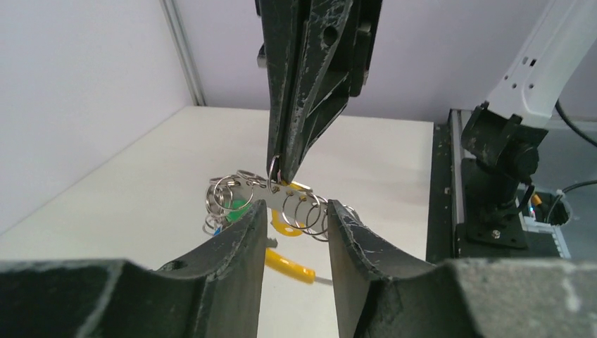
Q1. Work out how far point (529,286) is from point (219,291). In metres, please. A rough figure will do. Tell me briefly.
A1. Straight-line distance, point (529,286) to point (219,291): 0.05 metres.

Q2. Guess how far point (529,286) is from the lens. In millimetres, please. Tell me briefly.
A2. Seen from the camera, point (529,286) lies at a depth of 32 millimetres.

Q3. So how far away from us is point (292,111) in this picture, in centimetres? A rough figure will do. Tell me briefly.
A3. Measured from the camera, point (292,111) is 16 centimetres away.

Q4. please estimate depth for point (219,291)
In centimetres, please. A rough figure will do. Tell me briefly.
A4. Measured from the camera, point (219,291) is 6 centimetres away.

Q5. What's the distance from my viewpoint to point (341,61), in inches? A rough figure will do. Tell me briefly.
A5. The distance from the camera to point (341,61) is 7 inches.

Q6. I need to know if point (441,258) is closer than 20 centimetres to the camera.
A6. No.

